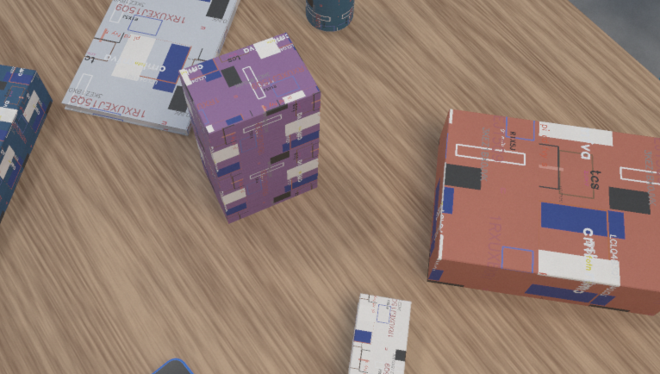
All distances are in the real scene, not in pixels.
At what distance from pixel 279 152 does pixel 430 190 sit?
0.172 meters

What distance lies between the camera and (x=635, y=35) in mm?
1921

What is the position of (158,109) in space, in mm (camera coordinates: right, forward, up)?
(-172, 696, 78)

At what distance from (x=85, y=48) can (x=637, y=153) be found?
566 mm

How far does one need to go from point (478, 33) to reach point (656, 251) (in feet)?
1.011

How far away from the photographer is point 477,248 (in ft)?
1.925

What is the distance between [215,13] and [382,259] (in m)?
0.330

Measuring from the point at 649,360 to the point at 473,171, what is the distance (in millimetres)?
223

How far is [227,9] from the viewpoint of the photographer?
75.9 cm

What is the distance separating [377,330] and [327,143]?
8.22 inches

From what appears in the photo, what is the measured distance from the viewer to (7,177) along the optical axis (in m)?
0.643

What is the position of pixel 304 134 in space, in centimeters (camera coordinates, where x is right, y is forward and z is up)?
(-2.1, 57.5, 4.4)

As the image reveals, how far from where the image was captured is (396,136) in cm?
70.4

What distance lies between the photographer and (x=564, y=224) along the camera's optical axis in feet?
1.969

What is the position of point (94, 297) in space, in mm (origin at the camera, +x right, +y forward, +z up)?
(-210, 615, -98)

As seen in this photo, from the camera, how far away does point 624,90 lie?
0.740 meters

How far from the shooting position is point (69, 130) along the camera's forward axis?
69.4cm

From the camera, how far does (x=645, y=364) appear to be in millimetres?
605
